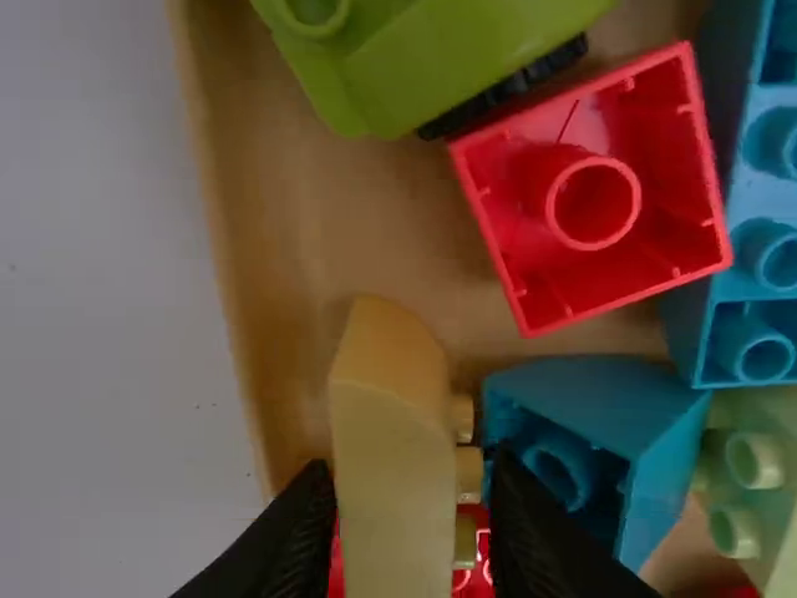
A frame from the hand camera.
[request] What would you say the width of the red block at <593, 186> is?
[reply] 3.4 centimetres
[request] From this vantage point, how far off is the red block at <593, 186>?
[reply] 7.8 centimetres
